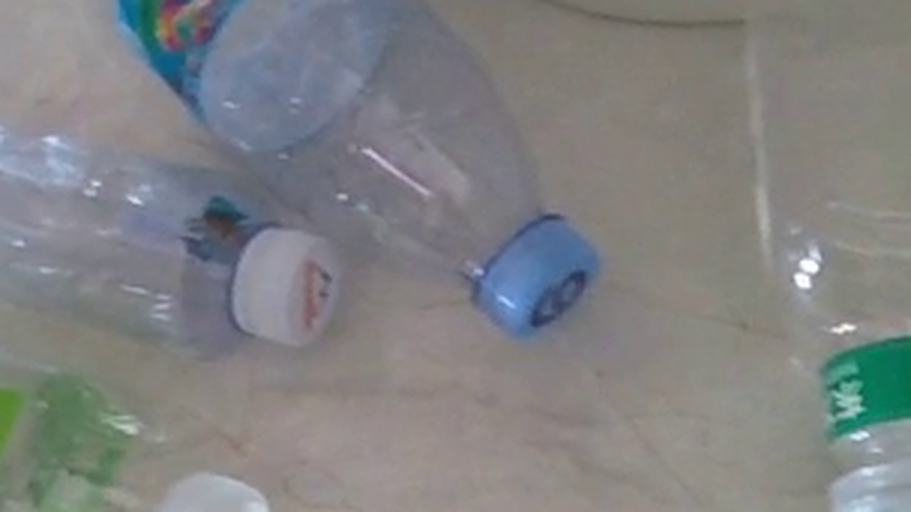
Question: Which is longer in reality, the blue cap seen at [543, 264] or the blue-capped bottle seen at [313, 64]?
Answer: the blue-capped bottle

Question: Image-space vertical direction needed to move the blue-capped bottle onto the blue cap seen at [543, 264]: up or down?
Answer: down

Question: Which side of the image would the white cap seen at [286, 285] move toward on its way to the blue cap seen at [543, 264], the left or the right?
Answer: right

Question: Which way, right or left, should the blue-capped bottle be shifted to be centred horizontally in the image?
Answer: right

